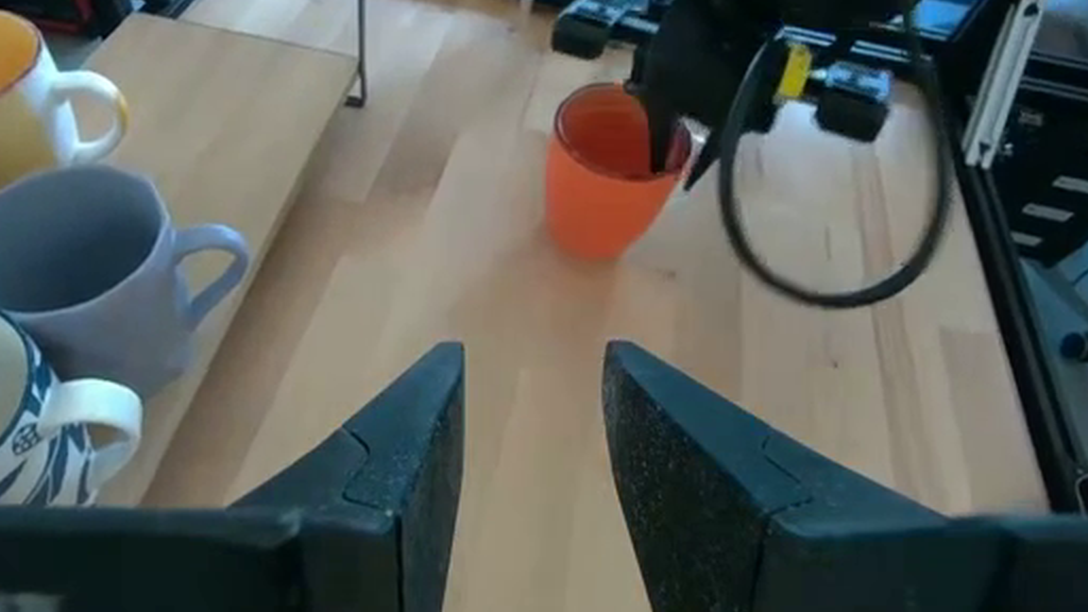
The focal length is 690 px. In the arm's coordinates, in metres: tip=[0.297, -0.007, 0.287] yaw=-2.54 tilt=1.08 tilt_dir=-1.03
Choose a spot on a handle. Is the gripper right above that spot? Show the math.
Handle: at (213, 236)
Where the gripper would land: below the picture
Error right in the picture ≈ -0.115 m
Error up in the picture ≈ 0.164 m
Picture right, in the arm's axes = (cos(yaw), sin(yaw)) = (cos(-2.54), sin(-2.54)) = (-0.824, -0.566)
Picture up, in the arm's axes = (-sin(yaw), cos(yaw)) = (0.566, -0.824)
Move = error right · picture right + error up · picture up = -0.115 · (-0.824, -0.566) + 0.164 · (0.566, -0.824) = (0.188, -0.070) m
Goal = tip + move = (0.297, -0.007) + (0.188, -0.070) = (0.485, -0.077) m
Length of the move = √(0.188² + (-0.070)²) = 0.201 m
Lined up (within 0.02 m)? 0.201 ≥ 0.02, so no
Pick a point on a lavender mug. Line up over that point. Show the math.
Lavender mug: at (71, 247)
Where the gripper would land: below the picture
Error right in the picture ≈ -0.188 m
Error up in the picture ≈ 0.166 m
Picture right, in the arm's axes = (cos(yaw), sin(yaw)) = (cos(-2.54), sin(-2.54)) = (-0.824, -0.566)
Picture up, in the arm's axes = (-sin(yaw), cos(yaw)) = (0.566, -0.824)
Move = error right · picture right + error up · picture up = -0.188 · (-0.824, -0.566) + 0.166 · (0.566, -0.824) = (0.249, -0.030) m
Goal = tip + move = (0.297, -0.007) + (0.249, -0.030) = (0.546, -0.037) m
Length of the move = √(0.249² + (-0.030)²) = 0.251 m
Already lined up (within 0.02 m)? 0.251 ≥ 0.02, so no
